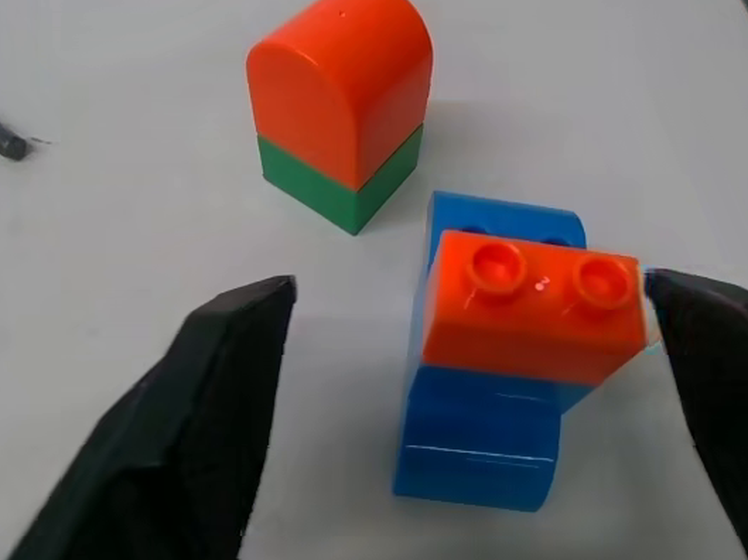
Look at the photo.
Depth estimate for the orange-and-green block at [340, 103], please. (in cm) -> Around 11.8 cm
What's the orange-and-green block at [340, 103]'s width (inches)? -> Around 2.4 in
